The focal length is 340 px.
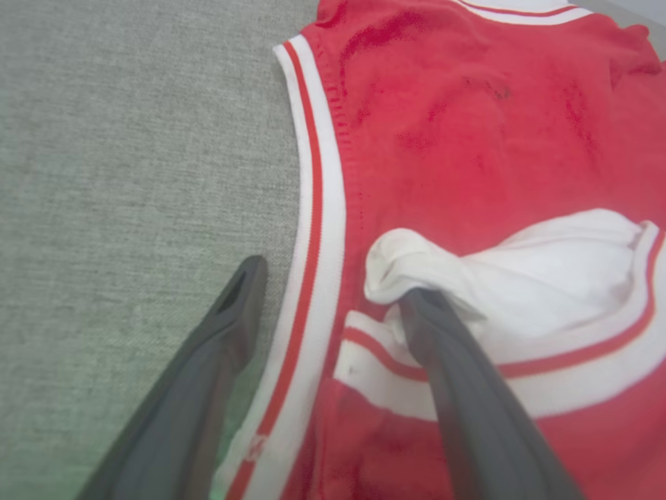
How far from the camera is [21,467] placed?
0.262 feet

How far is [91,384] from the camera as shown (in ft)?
0.290

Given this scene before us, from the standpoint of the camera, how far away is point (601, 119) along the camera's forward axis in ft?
0.524

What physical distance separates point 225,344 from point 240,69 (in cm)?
11.4

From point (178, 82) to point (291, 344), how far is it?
107mm

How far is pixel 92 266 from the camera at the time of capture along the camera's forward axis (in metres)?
0.098

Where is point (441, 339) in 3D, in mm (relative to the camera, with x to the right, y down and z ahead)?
(24, 20, 75)

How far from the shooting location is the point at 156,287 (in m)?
0.099

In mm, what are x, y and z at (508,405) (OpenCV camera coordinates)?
(32, 28, 61)

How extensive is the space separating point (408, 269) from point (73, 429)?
0.308ft

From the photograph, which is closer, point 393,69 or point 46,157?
point 46,157

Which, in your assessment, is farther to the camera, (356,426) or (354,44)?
(354,44)

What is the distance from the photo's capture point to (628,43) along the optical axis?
0.191 meters

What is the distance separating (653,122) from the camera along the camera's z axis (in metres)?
0.173

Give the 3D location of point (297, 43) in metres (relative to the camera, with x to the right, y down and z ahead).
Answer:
(-0.015, -0.086, 0.138)

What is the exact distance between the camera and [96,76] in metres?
0.123

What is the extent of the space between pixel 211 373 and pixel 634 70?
28.0 centimetres

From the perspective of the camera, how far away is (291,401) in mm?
92

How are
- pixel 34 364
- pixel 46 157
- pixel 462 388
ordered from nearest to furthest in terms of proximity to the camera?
pixel 462 388 → pixel 34 364 → pixel 46 157

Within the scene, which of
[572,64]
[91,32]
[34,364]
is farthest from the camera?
[572,64]

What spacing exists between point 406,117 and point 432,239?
51 mm

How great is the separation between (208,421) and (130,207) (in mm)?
73

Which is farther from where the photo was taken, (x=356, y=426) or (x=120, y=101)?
(x=120, y=101)
